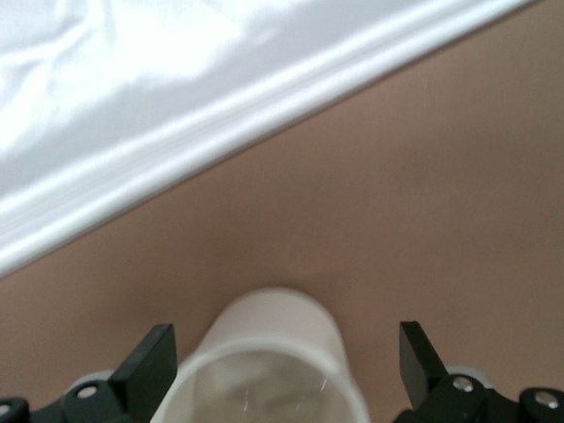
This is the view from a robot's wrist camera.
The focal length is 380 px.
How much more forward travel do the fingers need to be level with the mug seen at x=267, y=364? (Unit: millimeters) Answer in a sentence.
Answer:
Along the gripper's pointing direction, the mug seen at x=267, y=364 lies ahead of the fingertips by 66mm.
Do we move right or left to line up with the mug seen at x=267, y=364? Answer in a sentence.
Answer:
To line up with the mug seen at x=267, y=364, the gripper must shift left.
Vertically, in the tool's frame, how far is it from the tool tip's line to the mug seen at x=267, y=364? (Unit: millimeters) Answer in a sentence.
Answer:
In the end effector frame, the vertical misalignment between the approach axis and the mug seen at x=267, y=364 is 58mm down.
